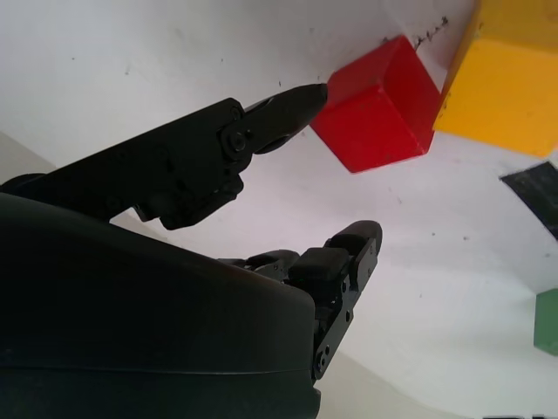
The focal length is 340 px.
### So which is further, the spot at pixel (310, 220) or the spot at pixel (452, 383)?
The spot at pixel (452, 383).

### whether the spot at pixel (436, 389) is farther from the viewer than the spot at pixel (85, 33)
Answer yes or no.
Yes.

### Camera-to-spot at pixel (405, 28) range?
17 centimetres.

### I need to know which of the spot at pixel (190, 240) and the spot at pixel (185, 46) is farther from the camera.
The spot at pixel (190, 240).

